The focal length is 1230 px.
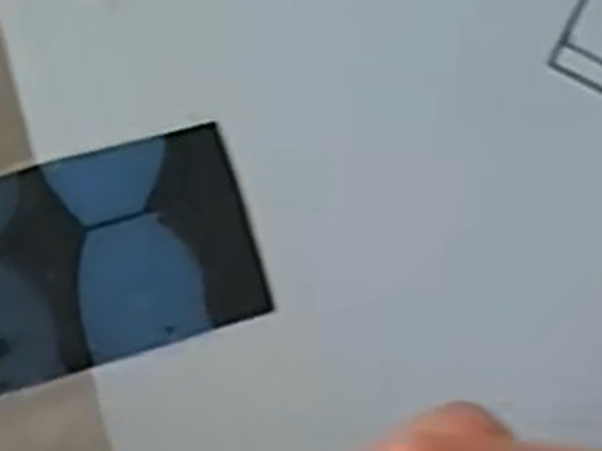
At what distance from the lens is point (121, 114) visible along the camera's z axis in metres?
0.365

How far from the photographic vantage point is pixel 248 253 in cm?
36.4

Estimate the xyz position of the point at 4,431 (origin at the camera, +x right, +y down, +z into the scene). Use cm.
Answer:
(-8.4, 5.9, 34.3)

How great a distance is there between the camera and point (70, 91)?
0.362m

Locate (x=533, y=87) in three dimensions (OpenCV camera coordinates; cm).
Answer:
(7.0, -4.2, 39.0)

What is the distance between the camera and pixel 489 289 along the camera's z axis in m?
0.392

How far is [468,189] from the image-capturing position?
0.391 metres

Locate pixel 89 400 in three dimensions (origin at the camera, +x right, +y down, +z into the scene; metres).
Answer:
(-0.060, 0.050, 0.349)

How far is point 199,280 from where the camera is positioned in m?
0.360

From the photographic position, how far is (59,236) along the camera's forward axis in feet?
1.170

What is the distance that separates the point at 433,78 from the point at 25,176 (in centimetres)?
12.9

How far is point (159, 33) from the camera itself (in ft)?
1.216

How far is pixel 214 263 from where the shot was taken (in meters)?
0.362

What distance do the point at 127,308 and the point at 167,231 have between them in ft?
0.085

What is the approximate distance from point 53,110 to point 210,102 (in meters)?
0.048
